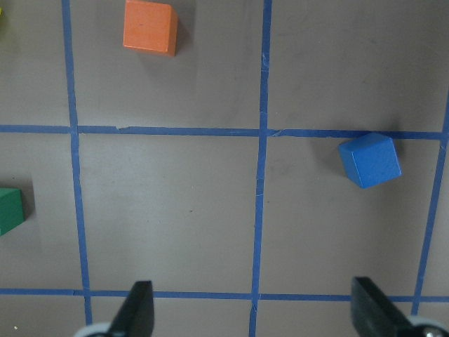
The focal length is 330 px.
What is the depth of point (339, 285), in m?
0.469
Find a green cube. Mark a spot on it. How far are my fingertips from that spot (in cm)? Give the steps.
Where the fingertips would meet: at (249, 286), depth ≈ 16.0 cm
Green cube: at (11, 210), depth ≈ 42.3 cm
Ahead = object depth - fingertip depth = 42.3 - 16.0 = 26.3 cm
Right of the fingertips ≈ -29.1 cm
Down from the fingertips ≈ -0.2 cm
Total distance = √(ahead² + right² + down²) = √(26.3² + (-29.1)² + (-0.2)²) = 39.2 cm
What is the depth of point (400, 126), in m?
0.418
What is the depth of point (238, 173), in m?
0.434
